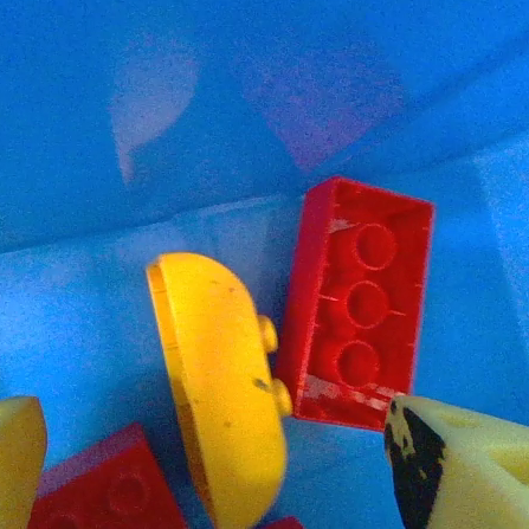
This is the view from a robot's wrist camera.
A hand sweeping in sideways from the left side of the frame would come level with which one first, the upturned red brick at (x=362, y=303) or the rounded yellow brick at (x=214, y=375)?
The rounded yellow brick.
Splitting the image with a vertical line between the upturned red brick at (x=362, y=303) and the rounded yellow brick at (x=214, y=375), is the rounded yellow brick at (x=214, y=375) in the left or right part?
Left.
